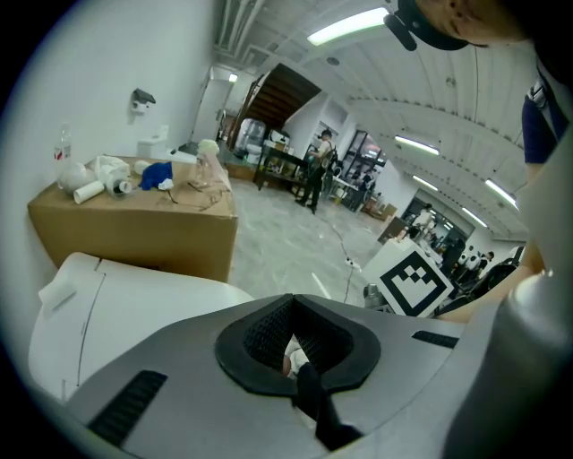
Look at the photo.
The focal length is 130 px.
**Check if point 280,177 is closer to camera than point 265,277. Answer yes or no.**
no

**Now determine: point 287,186 or point 325,287, which is farther from the camera?**
point 287,186

**Looking at this photo, what's the depth of point 231,246, in m?**
0.46

**How far are point 231,246 and point 265,277 from each other, in m?**
0.66

**Distance from point 325,287 to point 351,186, in m?**
3.92

**How much farther than point 303,146 is point 351,186 from the camera, in m?**
0.97

